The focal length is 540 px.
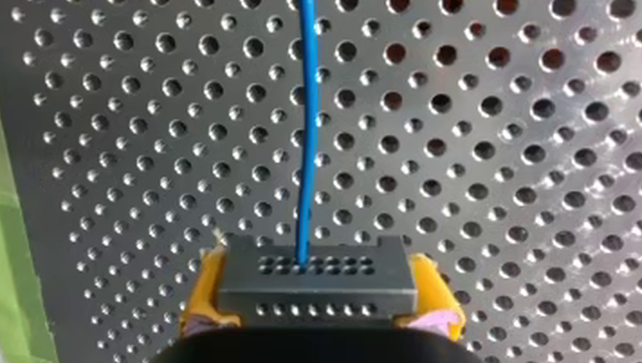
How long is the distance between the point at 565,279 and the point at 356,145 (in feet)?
0.387

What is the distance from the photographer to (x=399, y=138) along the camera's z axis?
0.791ft

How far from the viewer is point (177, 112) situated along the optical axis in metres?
0.255

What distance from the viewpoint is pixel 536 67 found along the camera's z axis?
0.713ft

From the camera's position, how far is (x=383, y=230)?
265 mm

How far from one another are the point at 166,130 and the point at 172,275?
3.46 inches

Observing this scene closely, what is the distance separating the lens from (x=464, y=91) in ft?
0.743

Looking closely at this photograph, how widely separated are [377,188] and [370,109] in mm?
39

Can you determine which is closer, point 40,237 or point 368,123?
point 368,123

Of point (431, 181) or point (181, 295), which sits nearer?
point (431, 181)

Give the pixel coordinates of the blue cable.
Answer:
(307, 123)

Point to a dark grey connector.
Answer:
(314, 277)

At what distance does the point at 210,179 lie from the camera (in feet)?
0.882

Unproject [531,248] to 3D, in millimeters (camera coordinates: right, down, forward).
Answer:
(97, 31, 254)

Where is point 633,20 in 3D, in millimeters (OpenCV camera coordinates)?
(115, -59, 204)

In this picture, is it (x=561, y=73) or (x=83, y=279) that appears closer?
(x=561, y=73)

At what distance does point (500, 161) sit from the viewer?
0.238 metres

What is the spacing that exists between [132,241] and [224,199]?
0.062 m

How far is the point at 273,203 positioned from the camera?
10.57 inches
